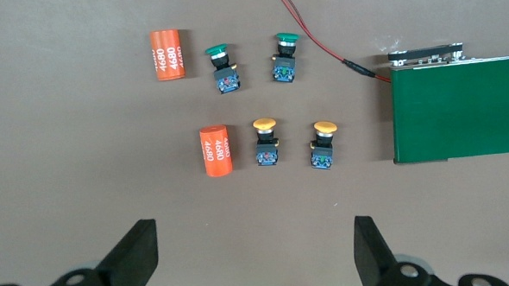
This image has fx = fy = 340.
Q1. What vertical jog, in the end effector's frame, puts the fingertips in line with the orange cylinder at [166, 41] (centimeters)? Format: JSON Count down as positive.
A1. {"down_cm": -12.1}

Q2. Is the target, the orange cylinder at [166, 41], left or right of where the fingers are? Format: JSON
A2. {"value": "left"}

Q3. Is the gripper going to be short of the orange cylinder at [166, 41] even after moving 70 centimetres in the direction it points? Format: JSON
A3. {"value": false}

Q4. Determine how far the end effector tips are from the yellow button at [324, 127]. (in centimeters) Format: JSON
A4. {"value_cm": 41.0}

